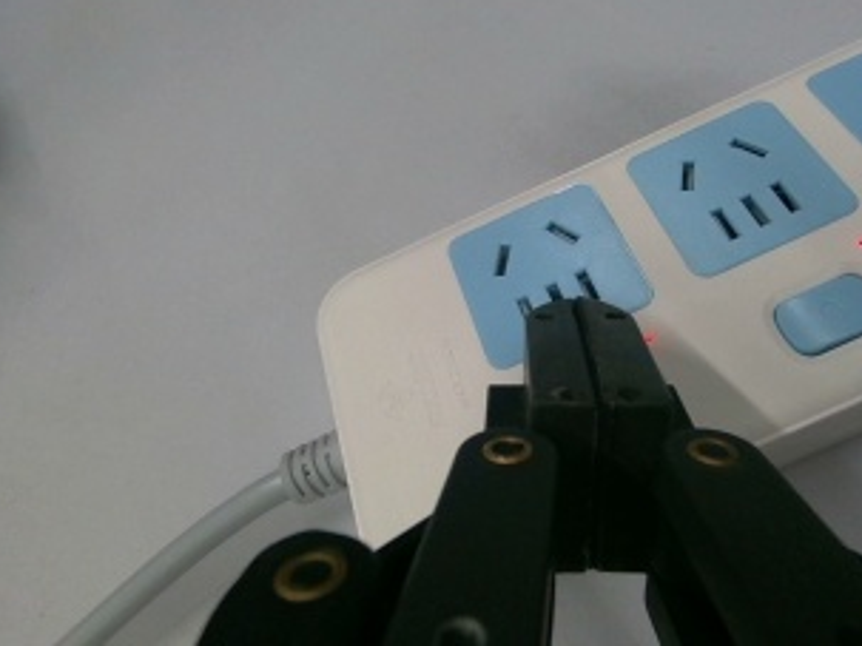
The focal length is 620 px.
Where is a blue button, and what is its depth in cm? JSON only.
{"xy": [837, 311], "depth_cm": 10.7}
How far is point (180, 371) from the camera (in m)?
0.175
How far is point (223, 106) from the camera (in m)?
0.232
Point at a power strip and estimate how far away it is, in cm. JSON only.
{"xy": [846, 240], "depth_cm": 11.2}
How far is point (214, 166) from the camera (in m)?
0.216
